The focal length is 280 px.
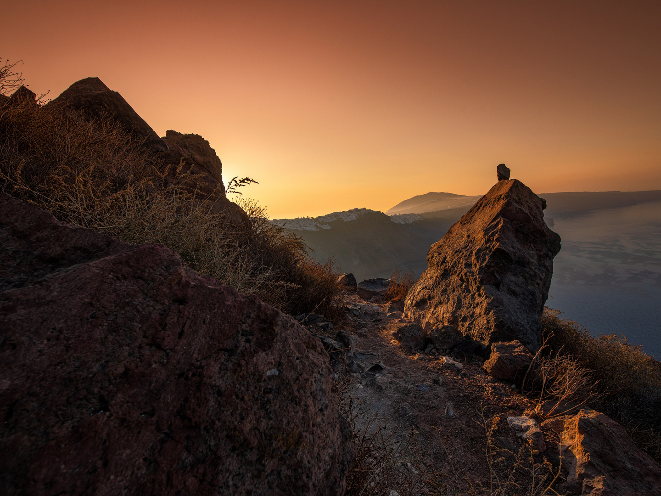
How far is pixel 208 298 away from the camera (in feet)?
4.48

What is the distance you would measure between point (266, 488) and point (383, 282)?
9.17 metres

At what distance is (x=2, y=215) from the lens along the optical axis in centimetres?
141

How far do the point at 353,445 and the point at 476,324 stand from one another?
3.52 metres

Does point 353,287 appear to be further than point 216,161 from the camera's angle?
Yes

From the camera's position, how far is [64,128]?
3.16 metres

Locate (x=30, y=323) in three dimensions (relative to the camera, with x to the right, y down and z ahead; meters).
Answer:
(-1.04, 0.26, 1.01)

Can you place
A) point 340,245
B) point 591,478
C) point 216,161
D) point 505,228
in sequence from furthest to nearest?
point 340,245 → point 216,161 → point 505,228 → point 591,478

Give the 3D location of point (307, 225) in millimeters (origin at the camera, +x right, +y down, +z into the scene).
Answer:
(-3363, -3384, 43067)

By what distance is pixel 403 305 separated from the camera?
7.03m

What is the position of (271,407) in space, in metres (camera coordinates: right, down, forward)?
(-0.24, 0.66, 1.15)

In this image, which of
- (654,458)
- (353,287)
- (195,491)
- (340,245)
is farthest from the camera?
(340,245)

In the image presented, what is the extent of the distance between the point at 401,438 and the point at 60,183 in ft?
12.4

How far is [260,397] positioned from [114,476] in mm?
476

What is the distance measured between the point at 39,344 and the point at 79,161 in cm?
276

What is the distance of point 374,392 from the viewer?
3239mm

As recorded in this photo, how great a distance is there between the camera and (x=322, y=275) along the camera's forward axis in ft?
19.2

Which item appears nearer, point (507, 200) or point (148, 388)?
point (148, 388)

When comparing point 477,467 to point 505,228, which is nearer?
point 477,467

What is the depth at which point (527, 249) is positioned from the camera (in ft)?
15.1

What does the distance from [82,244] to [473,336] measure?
4653mm

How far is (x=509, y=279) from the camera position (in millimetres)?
4376

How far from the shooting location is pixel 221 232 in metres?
3.49
